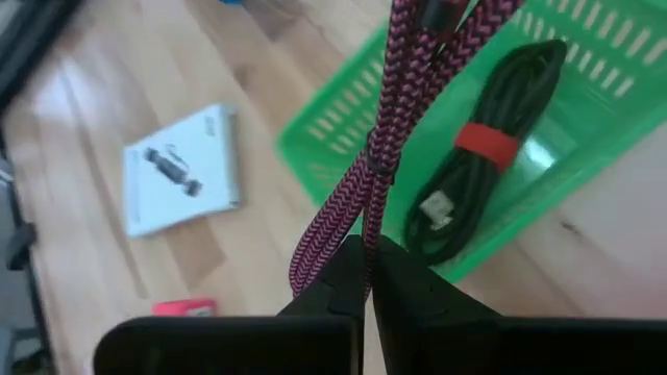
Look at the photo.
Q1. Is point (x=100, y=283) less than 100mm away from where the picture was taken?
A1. No.

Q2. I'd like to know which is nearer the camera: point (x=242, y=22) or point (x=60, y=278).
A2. point (x=242, y=22)

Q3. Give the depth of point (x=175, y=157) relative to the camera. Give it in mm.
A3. 279

